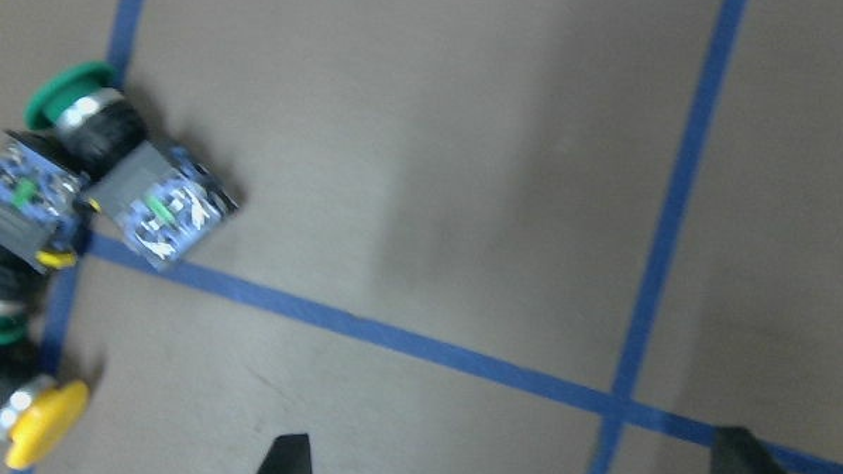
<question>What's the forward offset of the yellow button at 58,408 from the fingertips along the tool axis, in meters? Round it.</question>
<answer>approximately 0.09 m</answer>
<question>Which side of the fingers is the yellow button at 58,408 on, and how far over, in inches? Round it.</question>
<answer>left 7 in</answer>
